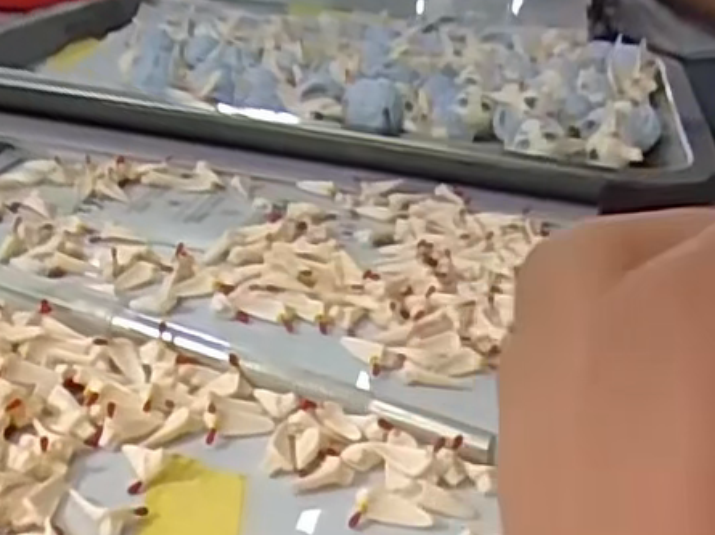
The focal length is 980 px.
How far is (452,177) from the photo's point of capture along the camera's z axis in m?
0.389

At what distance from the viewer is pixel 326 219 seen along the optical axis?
1.153 feet

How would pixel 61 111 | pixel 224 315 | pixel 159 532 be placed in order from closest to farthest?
pixel 159 532 → pixel 224 315 → pixel 61 111

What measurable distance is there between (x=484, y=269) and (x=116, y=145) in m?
0.190

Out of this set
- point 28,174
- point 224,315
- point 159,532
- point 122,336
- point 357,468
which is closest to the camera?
point 159,532

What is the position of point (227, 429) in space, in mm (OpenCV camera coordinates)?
(-30, 37, 225)

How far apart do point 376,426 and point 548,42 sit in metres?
0.385

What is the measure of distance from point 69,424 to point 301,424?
5.2 centimetres

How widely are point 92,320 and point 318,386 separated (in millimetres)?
65

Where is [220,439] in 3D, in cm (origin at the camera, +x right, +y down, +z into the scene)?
(-3.1, 3.9, 22.4)

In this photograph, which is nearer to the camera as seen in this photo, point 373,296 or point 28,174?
point 373,296

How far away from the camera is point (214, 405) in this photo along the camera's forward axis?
22.6 cm

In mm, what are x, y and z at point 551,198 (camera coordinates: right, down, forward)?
(75, -27, 384)

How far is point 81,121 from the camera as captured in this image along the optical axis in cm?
41.8

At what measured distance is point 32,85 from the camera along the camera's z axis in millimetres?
404

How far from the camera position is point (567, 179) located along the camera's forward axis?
0.369 m

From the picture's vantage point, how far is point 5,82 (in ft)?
1.333

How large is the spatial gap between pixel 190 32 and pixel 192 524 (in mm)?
360

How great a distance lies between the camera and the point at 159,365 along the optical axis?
24.1 cm

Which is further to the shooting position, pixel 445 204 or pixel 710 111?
pixel 710 111

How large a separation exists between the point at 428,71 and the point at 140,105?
14.5 centimetres

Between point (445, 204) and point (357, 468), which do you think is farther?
point (445, 204)

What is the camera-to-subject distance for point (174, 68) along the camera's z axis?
42.1 cm
